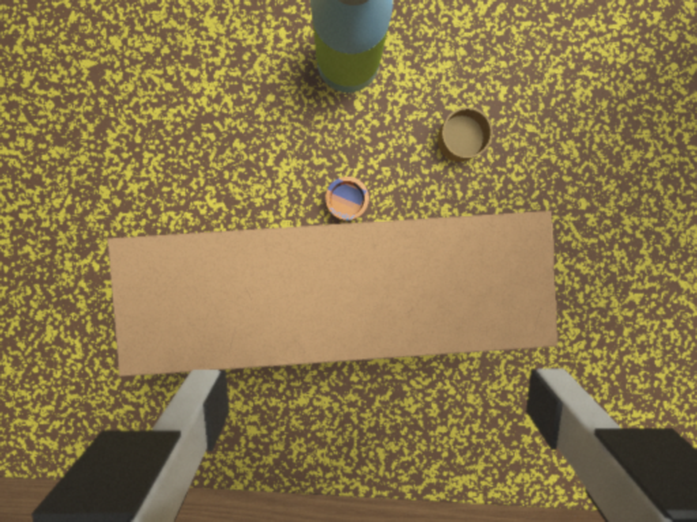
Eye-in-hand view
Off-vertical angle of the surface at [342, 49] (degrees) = 1
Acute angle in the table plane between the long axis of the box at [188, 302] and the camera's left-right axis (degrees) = 4
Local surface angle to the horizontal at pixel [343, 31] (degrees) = 64
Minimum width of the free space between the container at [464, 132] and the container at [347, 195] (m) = 0.070
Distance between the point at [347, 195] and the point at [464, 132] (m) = 0.108
